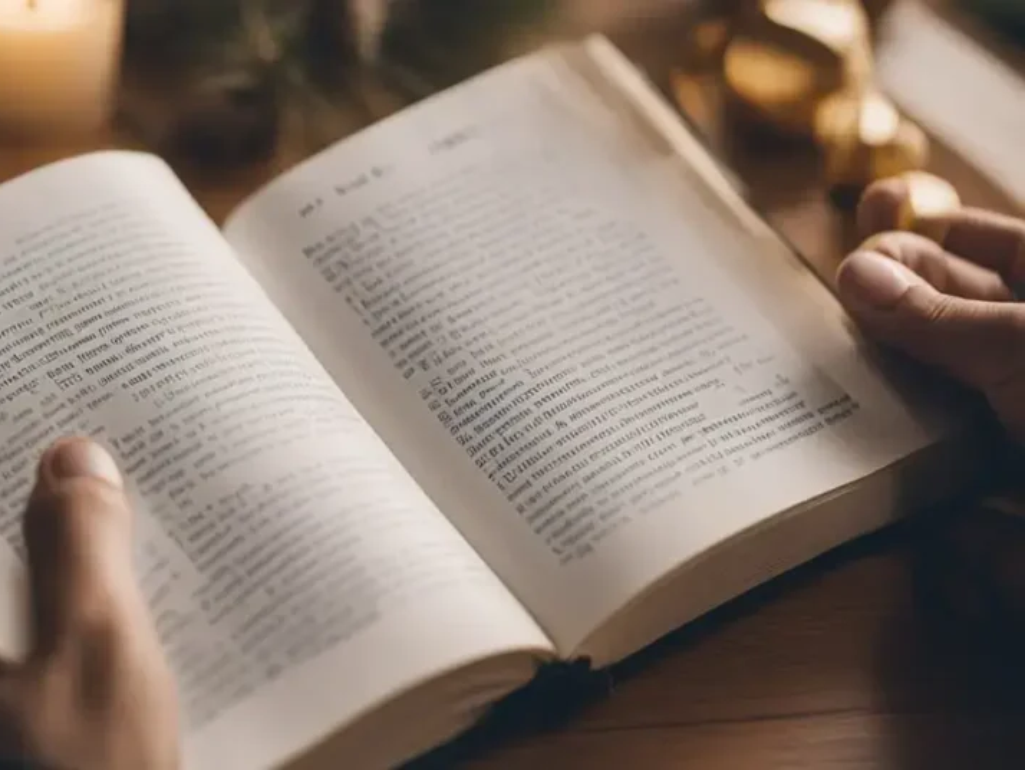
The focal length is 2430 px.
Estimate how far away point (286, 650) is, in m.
0.568
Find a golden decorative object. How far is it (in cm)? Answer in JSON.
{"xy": [866, 141], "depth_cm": 72.3}
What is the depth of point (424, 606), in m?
0.577
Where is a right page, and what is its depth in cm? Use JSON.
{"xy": [573, 331], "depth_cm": 64.8}
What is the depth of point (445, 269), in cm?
66.1
